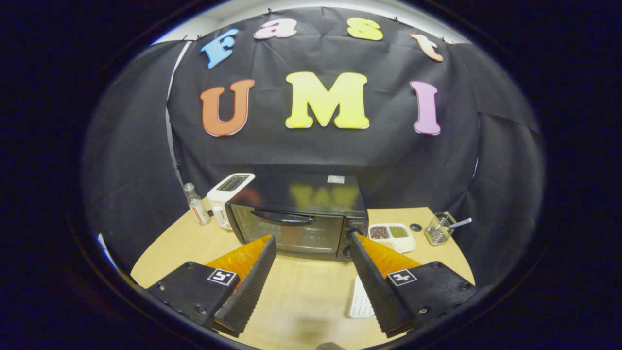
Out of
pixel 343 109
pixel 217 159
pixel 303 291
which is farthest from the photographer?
pixel 217 159

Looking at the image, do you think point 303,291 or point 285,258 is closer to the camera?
point 303,291

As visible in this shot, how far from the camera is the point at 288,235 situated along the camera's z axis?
360mm

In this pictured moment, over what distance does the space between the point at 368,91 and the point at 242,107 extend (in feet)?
1.859

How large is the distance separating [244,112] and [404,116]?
71.4cm

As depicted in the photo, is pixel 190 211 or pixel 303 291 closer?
pixel 303 291

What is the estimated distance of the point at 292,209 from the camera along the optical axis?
0.324 meters

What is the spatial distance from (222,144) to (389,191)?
849 millimetres

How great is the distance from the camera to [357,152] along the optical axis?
642 millimetres

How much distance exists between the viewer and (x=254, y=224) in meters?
0.357

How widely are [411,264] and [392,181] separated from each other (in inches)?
26.16

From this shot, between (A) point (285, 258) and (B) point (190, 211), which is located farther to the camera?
(B) point (190, 211)

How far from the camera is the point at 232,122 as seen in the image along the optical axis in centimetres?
61.2

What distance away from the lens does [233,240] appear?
0.443m

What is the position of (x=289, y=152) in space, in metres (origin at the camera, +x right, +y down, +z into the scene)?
(-0.112, -0.123, 0.657)

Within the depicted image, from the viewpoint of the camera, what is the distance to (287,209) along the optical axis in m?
0.323

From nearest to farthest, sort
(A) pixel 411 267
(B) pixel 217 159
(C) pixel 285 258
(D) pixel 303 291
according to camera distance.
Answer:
1. (A) pixel 411 267
2. (D) pixel 303 291
3. (C) pixel 285 258
4. (B) pixel 217 159

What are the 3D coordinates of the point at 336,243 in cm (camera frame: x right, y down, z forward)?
(4.9, 18.1, 34.2)

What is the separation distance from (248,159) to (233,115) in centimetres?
26.0

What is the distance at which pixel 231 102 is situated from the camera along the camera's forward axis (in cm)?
57.9

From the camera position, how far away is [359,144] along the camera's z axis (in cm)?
63.0

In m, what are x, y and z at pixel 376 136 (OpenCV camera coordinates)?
(0.259, -0.199, 0.611)

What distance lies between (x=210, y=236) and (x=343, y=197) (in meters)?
0.500
